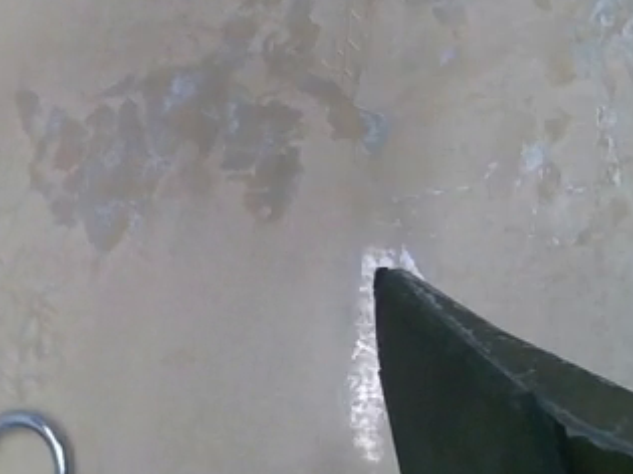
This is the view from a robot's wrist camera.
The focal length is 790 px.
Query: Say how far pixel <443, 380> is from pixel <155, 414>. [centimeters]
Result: 24.6 cm
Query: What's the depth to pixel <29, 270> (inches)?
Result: 14.8 in
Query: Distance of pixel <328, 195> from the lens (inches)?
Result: 13.9 in
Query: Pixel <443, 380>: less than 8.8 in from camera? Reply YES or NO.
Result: YES
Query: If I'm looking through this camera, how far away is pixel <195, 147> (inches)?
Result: 14.8 in
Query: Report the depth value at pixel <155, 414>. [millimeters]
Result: 340 mm
